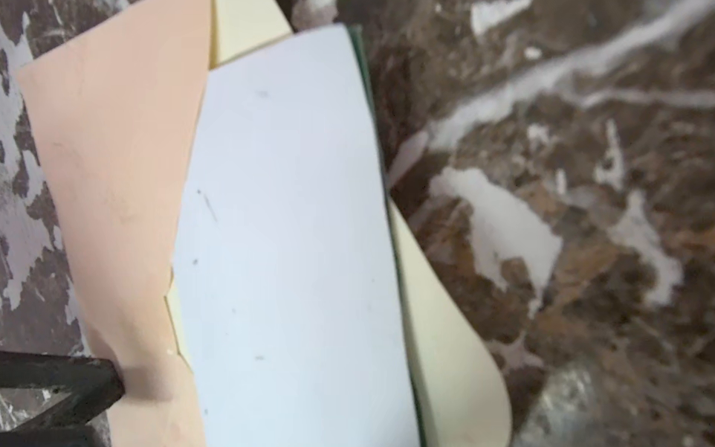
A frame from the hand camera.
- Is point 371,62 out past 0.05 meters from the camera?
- yep
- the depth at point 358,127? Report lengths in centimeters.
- The distance from the camera to point 358,127 is 9 centimeters.
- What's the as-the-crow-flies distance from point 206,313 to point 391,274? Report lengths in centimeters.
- The 3D distance between point 206,313 and point 391,274 comes to 6 centimeters.
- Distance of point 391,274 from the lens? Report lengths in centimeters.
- The distance between the lens and point 391,274 is 10 centimeters.
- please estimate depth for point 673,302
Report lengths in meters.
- Point 673,302 sits 0.07 meters from the camera.
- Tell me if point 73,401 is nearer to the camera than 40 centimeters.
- yep
